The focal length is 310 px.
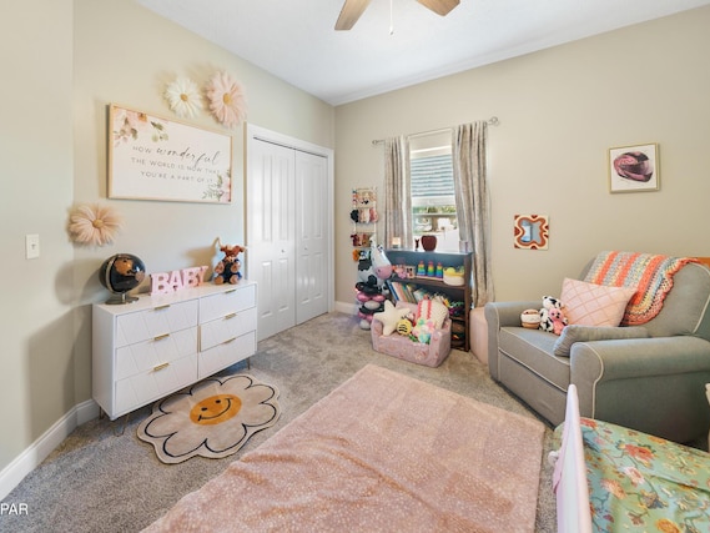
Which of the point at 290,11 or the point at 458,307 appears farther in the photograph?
the point at 458,307

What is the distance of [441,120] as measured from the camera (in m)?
3.19

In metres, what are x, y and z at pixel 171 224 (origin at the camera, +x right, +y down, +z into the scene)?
(-1.37, -0.32, 2.20)

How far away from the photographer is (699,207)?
2.33 metres

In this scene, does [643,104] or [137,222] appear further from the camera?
[643,104]

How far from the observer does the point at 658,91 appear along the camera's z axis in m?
2.39

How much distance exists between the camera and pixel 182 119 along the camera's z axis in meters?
2.22

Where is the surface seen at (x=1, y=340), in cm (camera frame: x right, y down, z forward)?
(-155, 32, 125)

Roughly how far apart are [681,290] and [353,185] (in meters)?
2.91

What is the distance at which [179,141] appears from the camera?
219 cm

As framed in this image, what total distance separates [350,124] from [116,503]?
385 cm

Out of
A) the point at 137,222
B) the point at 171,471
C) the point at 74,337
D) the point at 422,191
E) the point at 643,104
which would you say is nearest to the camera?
the point at 171,471

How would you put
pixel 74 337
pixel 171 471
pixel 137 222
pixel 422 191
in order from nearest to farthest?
pixel 171 471
pixel 74 337
pixel 137 222
pixel 422 191

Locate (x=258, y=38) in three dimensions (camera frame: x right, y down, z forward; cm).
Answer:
(-78, -184, 243)

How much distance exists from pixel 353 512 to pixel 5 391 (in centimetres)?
161

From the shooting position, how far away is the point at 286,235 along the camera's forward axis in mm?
3312

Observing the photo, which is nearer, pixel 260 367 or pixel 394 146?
pixel 260 367

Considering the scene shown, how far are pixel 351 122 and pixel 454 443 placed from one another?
347 centimetres

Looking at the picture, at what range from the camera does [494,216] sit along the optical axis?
301 cm

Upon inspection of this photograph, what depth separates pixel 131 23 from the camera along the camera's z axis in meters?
1.93

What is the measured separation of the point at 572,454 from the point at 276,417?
1550 mm

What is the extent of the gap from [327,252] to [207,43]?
2.37 meters

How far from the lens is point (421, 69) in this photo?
3.05 m
